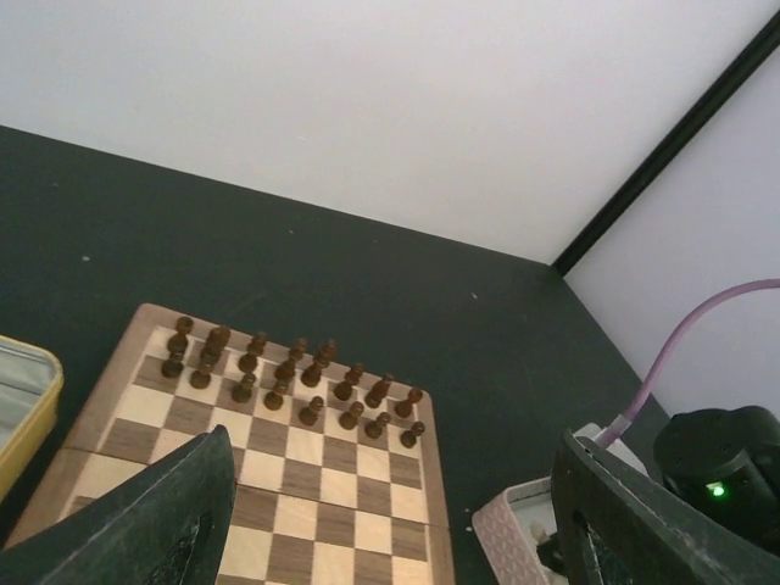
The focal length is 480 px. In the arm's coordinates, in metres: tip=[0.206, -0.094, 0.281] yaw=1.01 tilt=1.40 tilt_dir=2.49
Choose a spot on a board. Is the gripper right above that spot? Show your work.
Board: pixel (336, 506)
Going straight down, the gripper lands: below the image
Gap right in the image ≈ 0.085 m
Gap up in the image ≈ 0.136 m
Image right, in the arm's axes = (cos(yaw), sin(yaw)) = (cos(1.01), sin(1.01)) = (0.532, 0.847)
Image up, in the arm's axes = (-sin(yaw), cos(yaw)) = (-0.847, 0.532)
Move = gap right · image right + gap up · image up = 0.085 · (0.532, 0.847) + 0.136 · (-0.847, 0.532) = (-0.070, 0.144) m
Goal = tip + move = (0.206, -0.094) + (-0.070, 0.144) = (0.136, 0.050) m
Distance to move = √((-0.070)² + 0.144²) = 0.160 m
Lined up (within 0.02 m)? 0.160 ≥ 0.02, so no
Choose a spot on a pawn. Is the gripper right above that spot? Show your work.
Pawn: pixel (310, 413)
Going straight down, the gripper lands: below the image
Gap right in the image ≈ 0.048 m
Gap up in the image ≈ 0.200 m
Image right, in the arm's axes = (cos(yaw), sin(yaw)) = (cos(1.01), sin(1.01)) = (0.532, 0.847)
Image up, in the arm's axes = (-sin(yaw), cos(yaw)) = (-0.847, 0.532)
Move = gap right · image right + gap up · image up = 0.048 · (0.532, 0.847) + 0.200 · (-0.847, 0.532) = (-0.144, 0.147) m
Goal = tip + move = (0.206, -0.094) + (-0.144, 0.147) = (0.062, 0.053) m
Distance to move = √((-0.144)² + 0.147²) = 0.206 m
Lined up (within 0.02 m)? 0.206 ≥ 0.02, so no
